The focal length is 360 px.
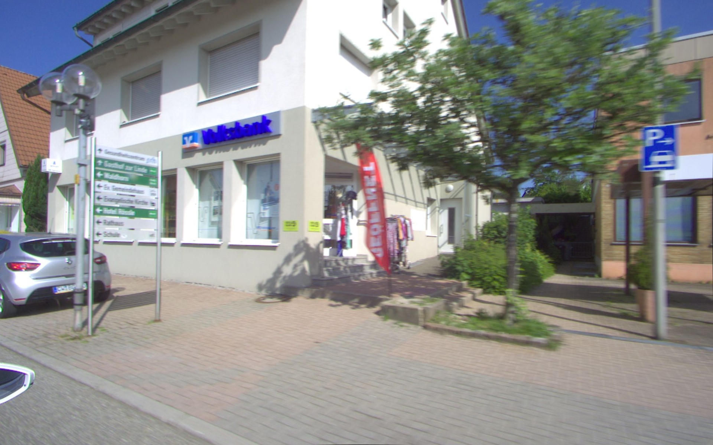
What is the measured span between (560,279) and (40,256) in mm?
13888

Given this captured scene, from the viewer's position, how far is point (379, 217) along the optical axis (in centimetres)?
614

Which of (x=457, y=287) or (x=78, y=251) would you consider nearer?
(x=78, y=251)

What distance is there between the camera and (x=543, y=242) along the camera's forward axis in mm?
17754

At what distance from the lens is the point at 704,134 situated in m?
11.3

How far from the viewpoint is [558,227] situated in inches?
1020

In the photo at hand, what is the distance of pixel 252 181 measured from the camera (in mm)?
9358

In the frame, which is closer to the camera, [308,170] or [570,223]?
[308,170]

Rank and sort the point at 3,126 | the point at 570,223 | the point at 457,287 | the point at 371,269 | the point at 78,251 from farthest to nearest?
the point at 570,223
the point at 3,126
the point at 371,269
the point at 457,287
the point at 78,251

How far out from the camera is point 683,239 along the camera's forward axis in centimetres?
1180

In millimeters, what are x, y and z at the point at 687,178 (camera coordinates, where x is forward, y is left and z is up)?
(6213, -5627, 838)

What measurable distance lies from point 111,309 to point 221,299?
196cm

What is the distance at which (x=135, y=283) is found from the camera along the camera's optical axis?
969 centimetres

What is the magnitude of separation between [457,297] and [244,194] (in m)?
5.61

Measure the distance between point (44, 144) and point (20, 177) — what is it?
7.07ft

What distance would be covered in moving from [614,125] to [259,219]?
7477 mm

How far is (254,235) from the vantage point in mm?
9331

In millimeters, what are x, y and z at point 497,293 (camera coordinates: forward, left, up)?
(8998, -3462, -1528)

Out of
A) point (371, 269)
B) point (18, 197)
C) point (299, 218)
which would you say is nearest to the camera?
point (299, 218)

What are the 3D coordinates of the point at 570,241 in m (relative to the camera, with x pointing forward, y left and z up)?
(24.88, -14.56, -0.84)

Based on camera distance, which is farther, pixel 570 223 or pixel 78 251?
pixel 570 223

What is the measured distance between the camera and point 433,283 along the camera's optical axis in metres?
8.84

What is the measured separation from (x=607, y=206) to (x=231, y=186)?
12.3m
